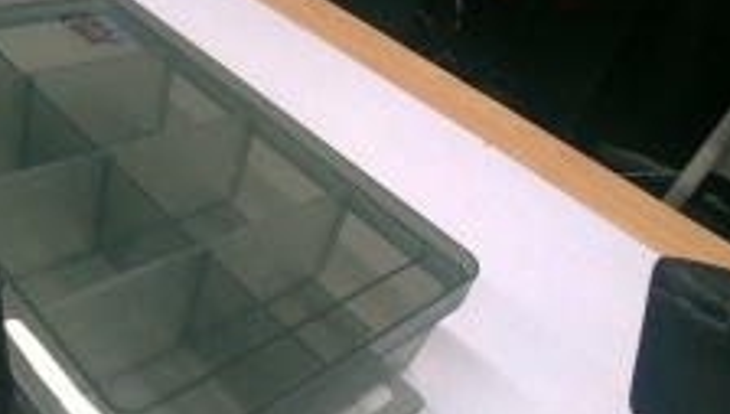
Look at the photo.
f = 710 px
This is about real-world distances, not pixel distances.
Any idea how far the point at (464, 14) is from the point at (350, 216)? Roughly 1.79 meters in a straight line.
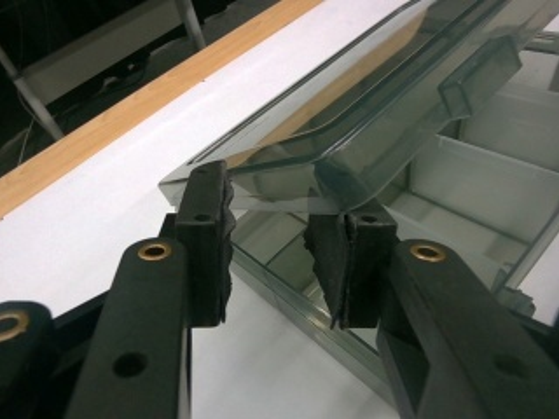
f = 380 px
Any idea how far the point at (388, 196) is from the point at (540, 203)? Roughly 0.07 meters in a straight line.
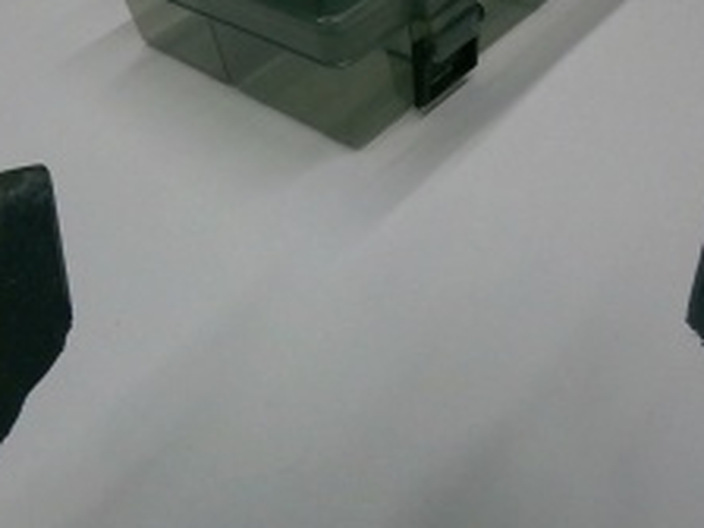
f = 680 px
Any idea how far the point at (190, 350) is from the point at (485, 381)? Roughly 0.07 meters in a straight line.
